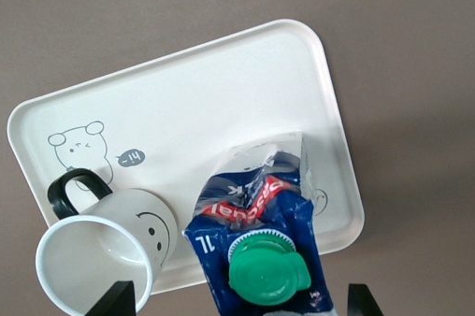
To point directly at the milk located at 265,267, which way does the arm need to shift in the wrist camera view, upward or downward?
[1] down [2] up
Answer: [2] up
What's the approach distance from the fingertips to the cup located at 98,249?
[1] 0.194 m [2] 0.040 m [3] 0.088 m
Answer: [1] 0.194 m
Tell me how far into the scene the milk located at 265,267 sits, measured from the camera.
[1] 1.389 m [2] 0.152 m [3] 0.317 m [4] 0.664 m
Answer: [2] 0.152 m
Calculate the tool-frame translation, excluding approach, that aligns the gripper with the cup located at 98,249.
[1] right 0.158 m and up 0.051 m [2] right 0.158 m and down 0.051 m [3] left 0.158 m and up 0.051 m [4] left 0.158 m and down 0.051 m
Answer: [4] left 0.158 m and down 0.051 m
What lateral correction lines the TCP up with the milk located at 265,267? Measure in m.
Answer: right 0.009 m
